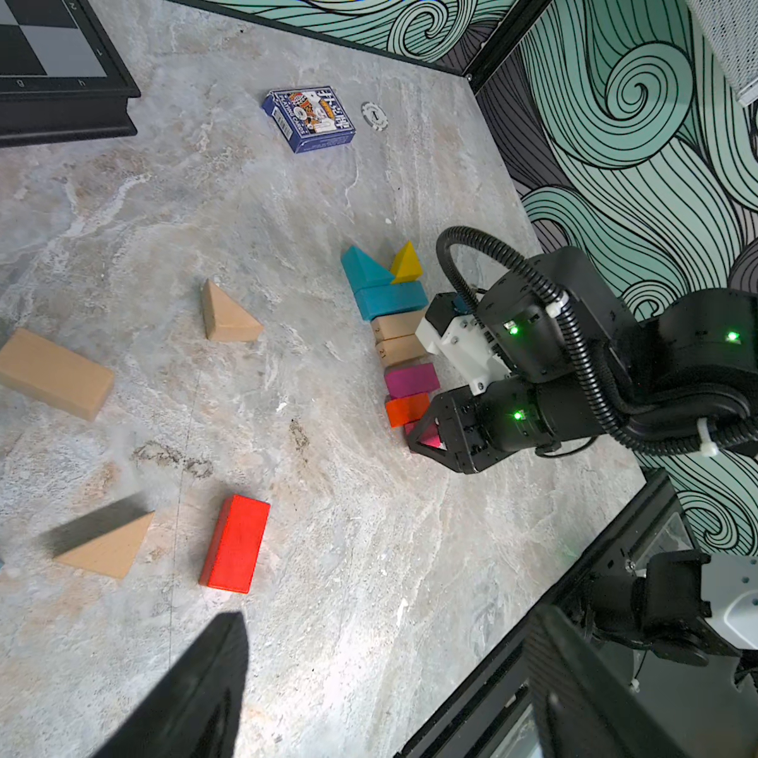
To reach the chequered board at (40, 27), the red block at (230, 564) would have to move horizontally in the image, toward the left.
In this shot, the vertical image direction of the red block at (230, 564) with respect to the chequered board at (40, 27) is down.
